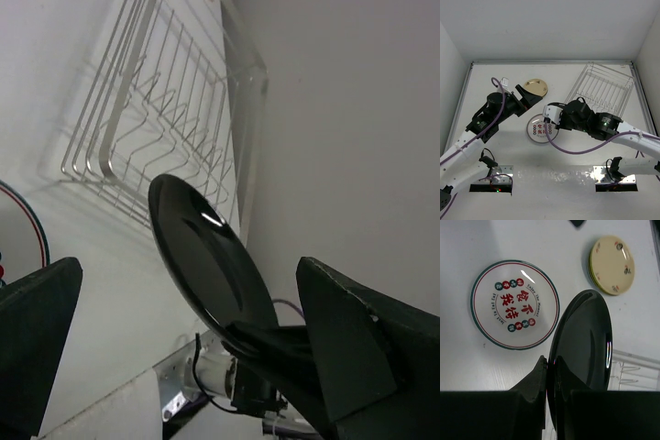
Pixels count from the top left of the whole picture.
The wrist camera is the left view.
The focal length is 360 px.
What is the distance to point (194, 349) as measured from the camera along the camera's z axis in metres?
0.598

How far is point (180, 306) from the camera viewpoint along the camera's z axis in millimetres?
590

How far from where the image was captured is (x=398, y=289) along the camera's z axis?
2.119ft

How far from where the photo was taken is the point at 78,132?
1.397 ft

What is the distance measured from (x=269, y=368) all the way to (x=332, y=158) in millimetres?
555

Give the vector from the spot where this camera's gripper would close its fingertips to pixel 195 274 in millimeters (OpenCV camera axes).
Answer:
(-1, 16, 76)

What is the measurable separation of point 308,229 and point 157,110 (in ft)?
1.244

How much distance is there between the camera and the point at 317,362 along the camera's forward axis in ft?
0.410

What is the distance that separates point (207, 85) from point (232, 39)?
175 mm

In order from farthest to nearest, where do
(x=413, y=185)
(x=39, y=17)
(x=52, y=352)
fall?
(x=413, y=185), (x=39, y=17), (x=52, y=352)

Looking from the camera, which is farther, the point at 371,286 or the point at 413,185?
the point at 371,286

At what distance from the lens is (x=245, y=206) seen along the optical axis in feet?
2.594

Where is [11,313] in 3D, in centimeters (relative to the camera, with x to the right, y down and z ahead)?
(-5.6, 2.5, 9.2)

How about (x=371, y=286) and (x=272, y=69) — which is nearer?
(x=371, y=286)

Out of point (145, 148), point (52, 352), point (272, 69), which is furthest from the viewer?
point (272, 69)

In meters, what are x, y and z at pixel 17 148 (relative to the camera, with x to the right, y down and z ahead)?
(-0.208, -0.074, 0.356)

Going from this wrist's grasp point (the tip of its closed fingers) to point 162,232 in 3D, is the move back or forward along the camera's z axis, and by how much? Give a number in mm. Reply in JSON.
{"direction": "forward", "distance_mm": 66}

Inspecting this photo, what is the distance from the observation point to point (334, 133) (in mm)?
691

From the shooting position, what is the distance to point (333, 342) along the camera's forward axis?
0.110 meters

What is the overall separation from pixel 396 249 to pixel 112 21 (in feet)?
1.919

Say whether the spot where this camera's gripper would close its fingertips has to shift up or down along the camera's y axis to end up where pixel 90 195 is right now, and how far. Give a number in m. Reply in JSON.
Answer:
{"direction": "up", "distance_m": 0.049}

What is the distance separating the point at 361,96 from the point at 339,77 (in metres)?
0.058

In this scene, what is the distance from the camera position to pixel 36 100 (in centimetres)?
37.7

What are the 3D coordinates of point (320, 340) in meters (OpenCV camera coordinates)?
(0.034, 0.041, 0.122)

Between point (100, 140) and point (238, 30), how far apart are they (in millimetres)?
450

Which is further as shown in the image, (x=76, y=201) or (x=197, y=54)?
(x=197, y=54)

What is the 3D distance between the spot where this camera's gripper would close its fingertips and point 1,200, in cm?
26.1
